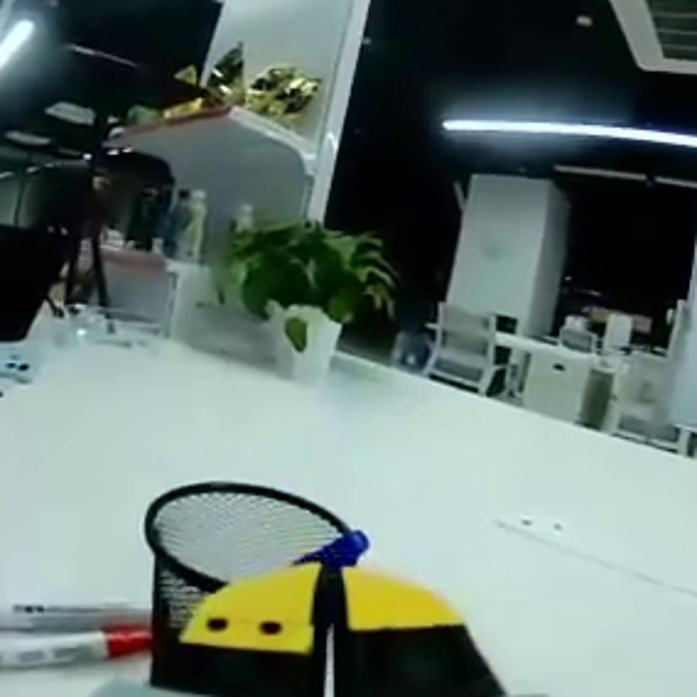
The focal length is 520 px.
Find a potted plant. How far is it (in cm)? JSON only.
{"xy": [305, 276], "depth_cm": 93.6}
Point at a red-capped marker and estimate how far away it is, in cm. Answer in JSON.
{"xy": [77, 649], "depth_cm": 19.1}
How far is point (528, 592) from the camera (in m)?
0.341
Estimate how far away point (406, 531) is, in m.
0.428
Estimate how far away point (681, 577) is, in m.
0.362
